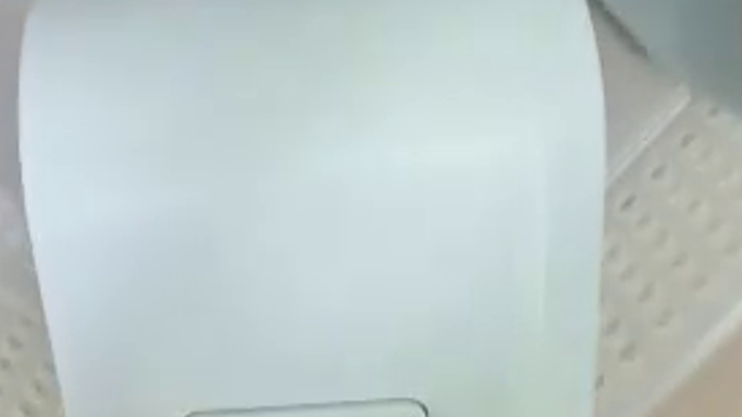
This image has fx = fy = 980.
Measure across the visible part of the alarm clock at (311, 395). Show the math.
True size ≈ 4.5 cm
Edge pixels: (66, 407), (591, 383)
Size in pixels = sqrt((591 - 66)^2 + (407 - 383)^2) = 526 px
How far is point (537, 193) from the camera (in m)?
0.074
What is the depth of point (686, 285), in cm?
28.6
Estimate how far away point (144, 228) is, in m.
0.077
